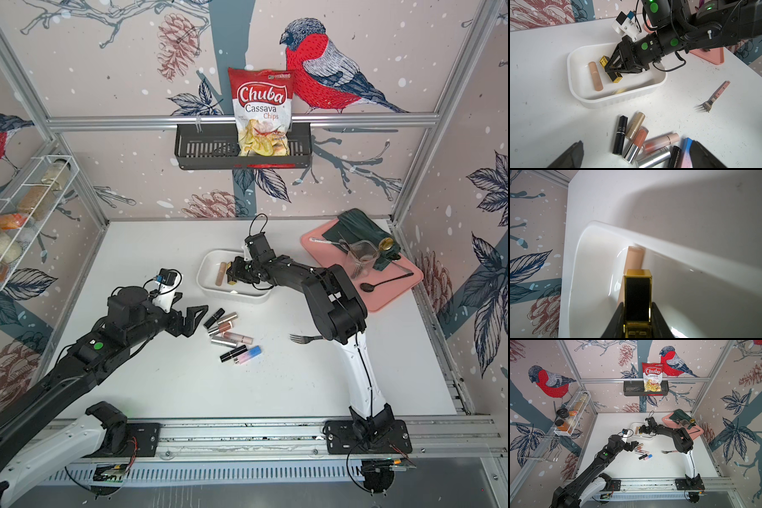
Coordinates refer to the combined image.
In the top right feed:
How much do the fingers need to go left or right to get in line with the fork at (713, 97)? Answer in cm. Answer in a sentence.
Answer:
To line the gripper up with the fork at (713, 97), it needs to move 25.2 cm to the right.
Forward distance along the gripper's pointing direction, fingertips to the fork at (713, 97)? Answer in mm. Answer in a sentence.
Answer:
The forward offset of the fork at (713, 97) from the gripper's fingertips along the gripper's pointing direction is 254 mm.
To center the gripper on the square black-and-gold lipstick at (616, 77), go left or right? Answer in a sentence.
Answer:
Measured against the claw, the square black-and-gold lipstick at (616, 77) lies left.
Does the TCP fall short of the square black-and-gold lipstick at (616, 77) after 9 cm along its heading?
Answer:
Yes
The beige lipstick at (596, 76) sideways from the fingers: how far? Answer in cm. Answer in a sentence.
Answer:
The lateral move that lines the hand up with the beige lipstick at (596, 76) is 11.3 cm to the left.
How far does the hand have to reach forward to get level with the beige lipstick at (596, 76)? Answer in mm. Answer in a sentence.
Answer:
The axial distance from the jaws to the beige lipstick at (596, 76) is 231 mm.
